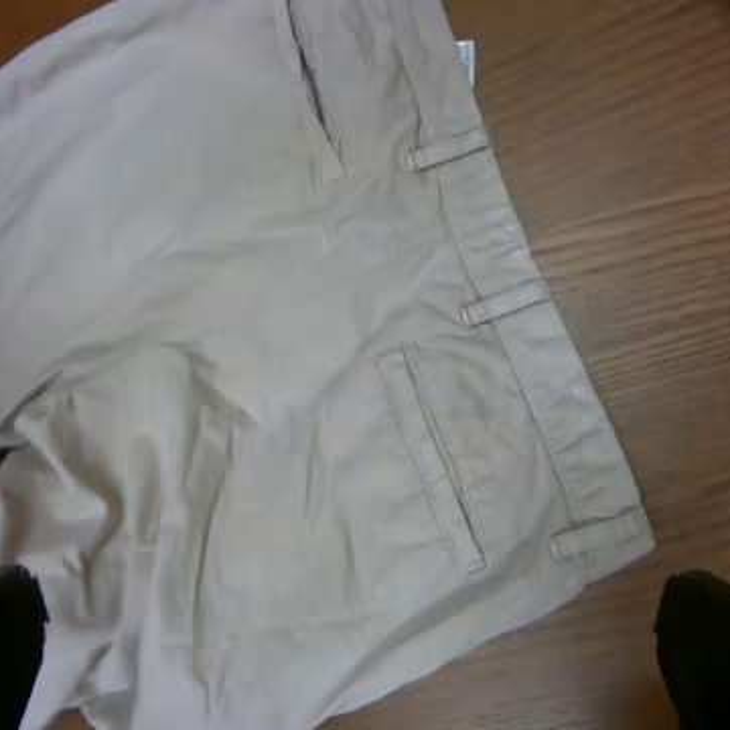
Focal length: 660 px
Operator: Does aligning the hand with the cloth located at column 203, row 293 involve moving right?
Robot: No.
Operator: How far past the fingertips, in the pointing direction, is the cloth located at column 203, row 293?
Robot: The along-axis distance from the fingertips to the cloth located at column 203, row 293 works out to 372 mm.
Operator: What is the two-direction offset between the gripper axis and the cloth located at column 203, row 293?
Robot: To line the gripper up with the cloth located at column 203, row 293 in its own frame, it should move 106 mm left and 78 mm down.
